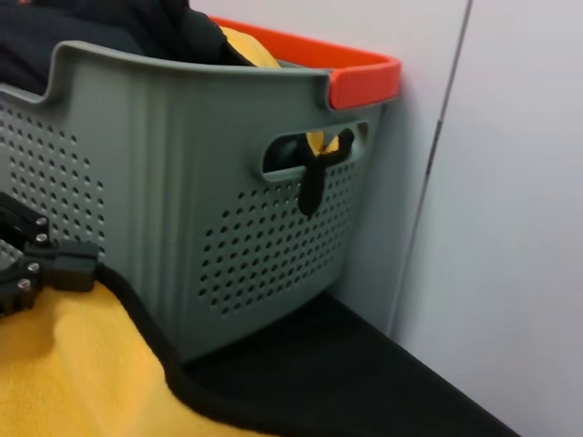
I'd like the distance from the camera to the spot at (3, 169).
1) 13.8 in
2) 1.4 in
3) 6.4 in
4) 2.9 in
1

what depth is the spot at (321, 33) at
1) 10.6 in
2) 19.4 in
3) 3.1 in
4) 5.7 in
2

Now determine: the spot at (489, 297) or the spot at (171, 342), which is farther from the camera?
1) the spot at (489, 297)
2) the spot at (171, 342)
1

